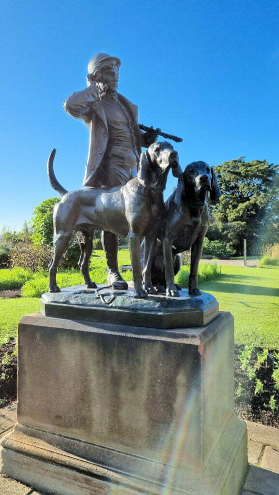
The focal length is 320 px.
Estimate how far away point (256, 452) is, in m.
2.74
